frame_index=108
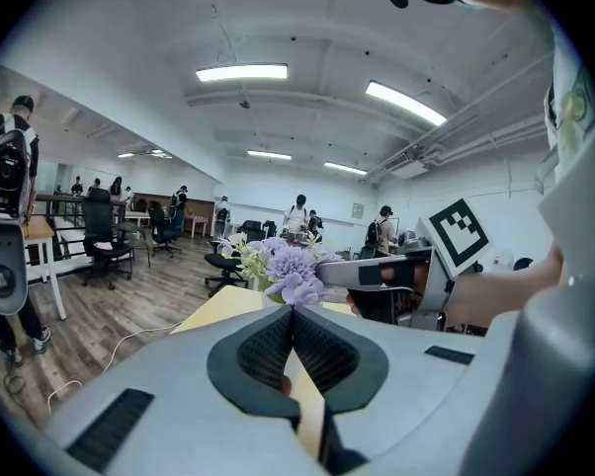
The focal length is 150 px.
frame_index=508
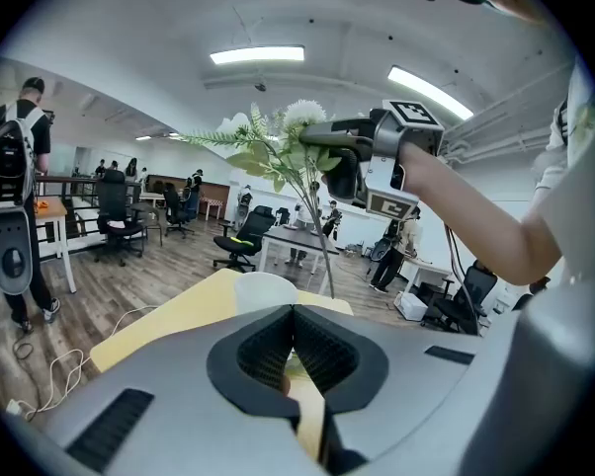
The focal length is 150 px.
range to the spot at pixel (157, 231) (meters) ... 2.7
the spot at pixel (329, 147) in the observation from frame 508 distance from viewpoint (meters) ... 0.2
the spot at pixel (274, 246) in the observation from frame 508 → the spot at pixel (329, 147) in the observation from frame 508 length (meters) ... 4.1
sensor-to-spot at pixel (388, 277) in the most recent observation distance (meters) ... 2.8
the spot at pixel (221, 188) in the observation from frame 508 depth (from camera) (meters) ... 5.8
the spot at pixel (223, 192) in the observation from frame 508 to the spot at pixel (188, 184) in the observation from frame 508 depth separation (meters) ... 1.5
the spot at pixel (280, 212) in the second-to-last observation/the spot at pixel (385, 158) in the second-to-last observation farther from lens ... spot at pixel (280, 212) in the second-to-last observation
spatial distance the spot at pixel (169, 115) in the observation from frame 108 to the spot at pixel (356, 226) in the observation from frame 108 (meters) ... 6.8
